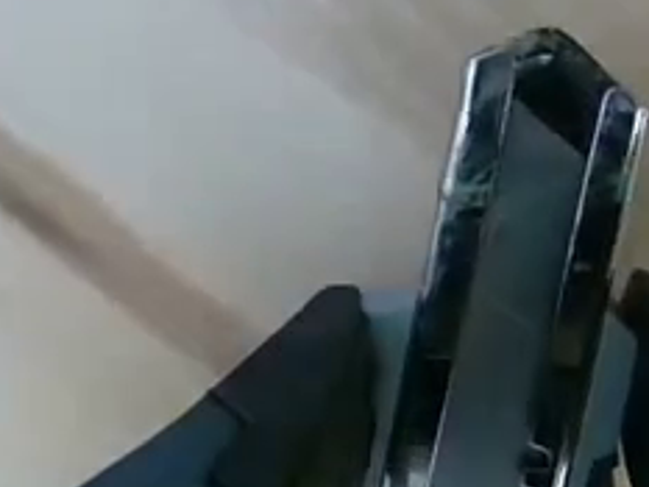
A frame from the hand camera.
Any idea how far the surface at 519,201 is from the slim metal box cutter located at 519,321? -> Close to 0.013 m.
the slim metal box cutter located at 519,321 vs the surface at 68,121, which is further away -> Probably the surface at 68,121.
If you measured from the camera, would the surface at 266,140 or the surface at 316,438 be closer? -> The surface at 316,438 is nearer.
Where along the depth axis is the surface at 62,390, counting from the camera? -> The camera is 0.140 m from the surface at 62,390.
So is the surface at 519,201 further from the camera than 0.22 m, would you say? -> No
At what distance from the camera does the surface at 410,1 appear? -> Roughly 0.120 m from the viewpoint.
